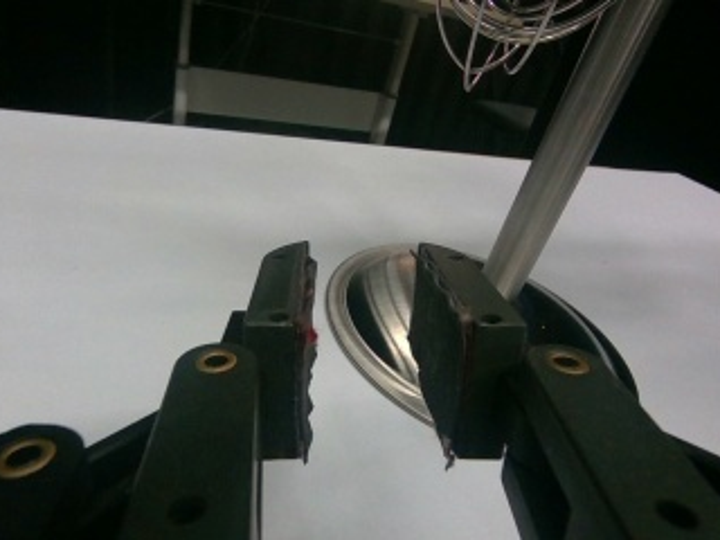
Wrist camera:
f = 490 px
Query: Taking 200 centimetres as the threshold, is the spot at pixel x=667, y=86 beyond it from the camera? (yes/no)
Result: No
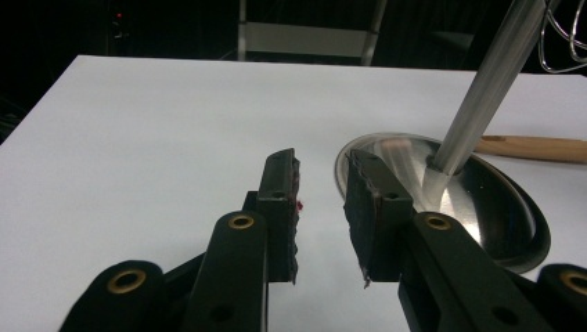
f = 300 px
Query: Taking 300 centimetres as the threshold, is the spot at pixel x=191, y=26 beyond it from the camera? (yes/no)
Result: No
